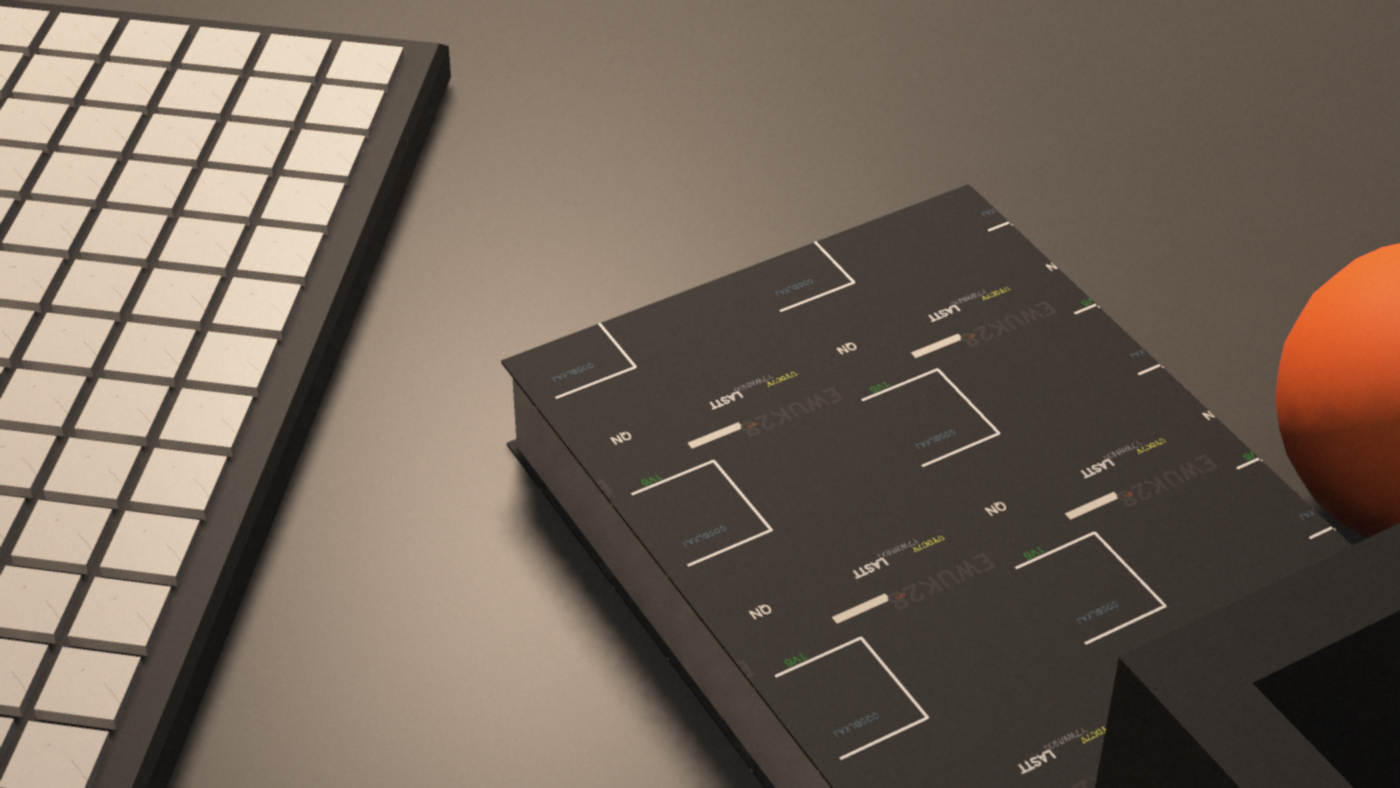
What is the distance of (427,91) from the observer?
63.6 cm

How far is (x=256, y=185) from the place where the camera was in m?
0.60

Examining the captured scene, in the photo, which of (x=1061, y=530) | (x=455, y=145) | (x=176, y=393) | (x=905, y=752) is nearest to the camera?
(x=905, y=752)

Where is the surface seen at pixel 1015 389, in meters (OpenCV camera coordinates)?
(0.068, -0.001, 0.536)

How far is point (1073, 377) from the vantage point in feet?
1.77

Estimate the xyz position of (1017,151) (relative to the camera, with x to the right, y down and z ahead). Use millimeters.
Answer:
(81, -62, 639)

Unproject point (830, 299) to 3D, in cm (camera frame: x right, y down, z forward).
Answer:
(2.9, -2.1, 55.7)

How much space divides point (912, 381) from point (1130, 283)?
0.294ft

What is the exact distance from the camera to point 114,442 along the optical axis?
1.771ft

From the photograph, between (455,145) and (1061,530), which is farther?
(455,145)

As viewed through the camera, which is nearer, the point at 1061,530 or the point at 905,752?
the point at 905,752

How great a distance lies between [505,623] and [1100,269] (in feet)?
0.59

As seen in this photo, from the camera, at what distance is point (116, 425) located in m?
0.54

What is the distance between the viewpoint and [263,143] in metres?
0.61

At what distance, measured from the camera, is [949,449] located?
523 millimetres

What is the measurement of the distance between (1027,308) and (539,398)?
0.11m

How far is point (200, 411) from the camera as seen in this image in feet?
1.78

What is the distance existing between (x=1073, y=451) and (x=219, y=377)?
0.614ft

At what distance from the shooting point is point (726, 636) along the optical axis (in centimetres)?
48.4

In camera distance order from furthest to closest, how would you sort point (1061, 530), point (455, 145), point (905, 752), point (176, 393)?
point (455, 145), point (176, 393), point (1061, 530), point (905, 752)

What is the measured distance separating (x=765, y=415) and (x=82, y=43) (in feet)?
0.74

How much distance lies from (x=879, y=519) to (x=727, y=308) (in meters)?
0.07

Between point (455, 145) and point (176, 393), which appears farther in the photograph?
point (455, 145)
